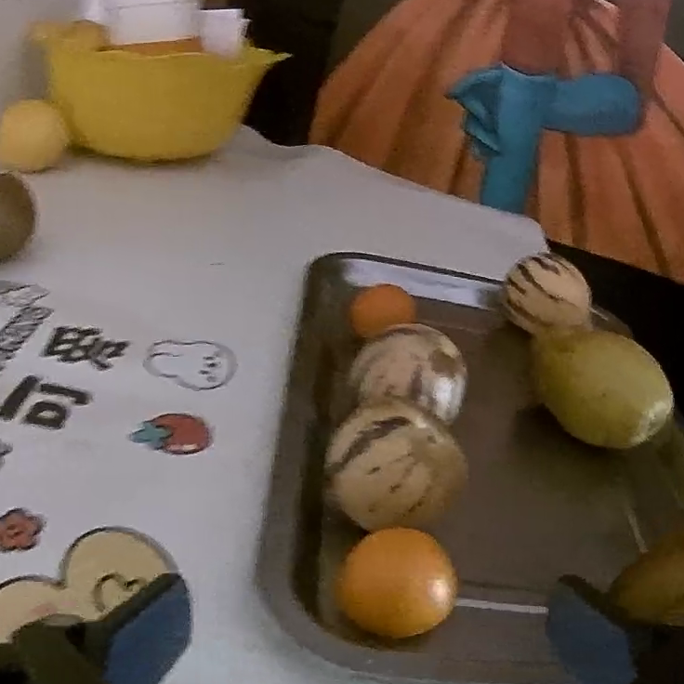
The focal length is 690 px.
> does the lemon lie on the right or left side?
Left.
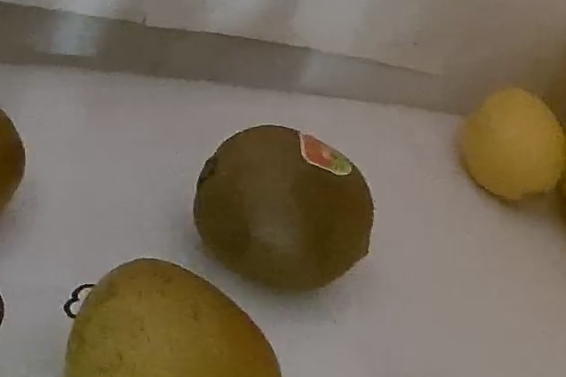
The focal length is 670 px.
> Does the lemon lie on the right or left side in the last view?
Right.
